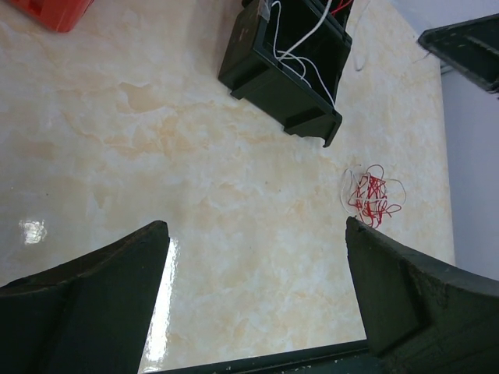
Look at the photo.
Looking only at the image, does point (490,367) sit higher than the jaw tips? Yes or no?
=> no
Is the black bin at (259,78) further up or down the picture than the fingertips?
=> up
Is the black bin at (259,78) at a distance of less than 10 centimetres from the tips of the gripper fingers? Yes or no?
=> no
